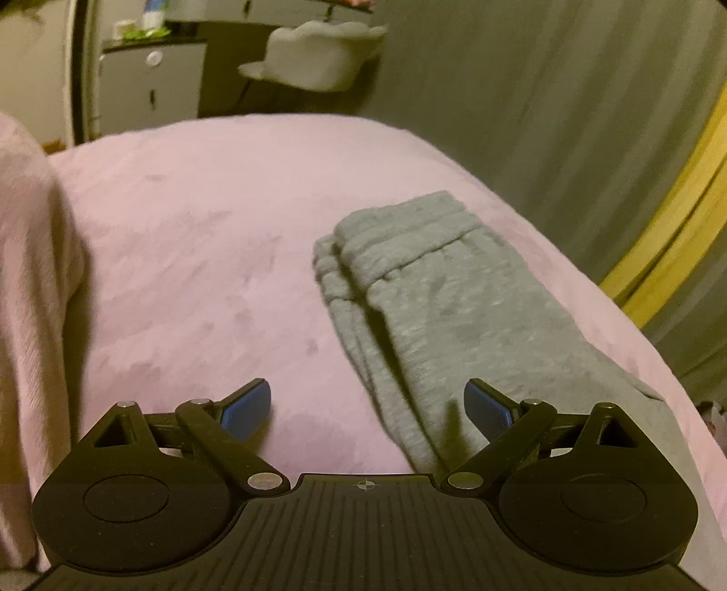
Which is the more distant of the pink bed cover at x=205, y=255 and the cabinet at x=150, y=91?

cabinet

Out of the surface at x=262, y=337 and the white chair at x=318, y=55, which is closer in?

surface at x=262, y=337

Give the depth of the surface at x=107, y=391 relative to the camera. Give it in millimetres. No need to be exact.

137

Estimate the real-world distance between the white chair at x=318, y=55 and the surface at x=532, y=373. Give it in millimetres. No need to be exact.

1117

If you measured straight from the cabinet at x=150, y=91 to the pink bed cover at x=205, y=255 with a ruler, what would you get in millimetres? No need to be exact.

1010

Which object lies further away from the lens, the surface at x=207, y=147 or the surface at x=532, y=373?

surface at x=207, y=147

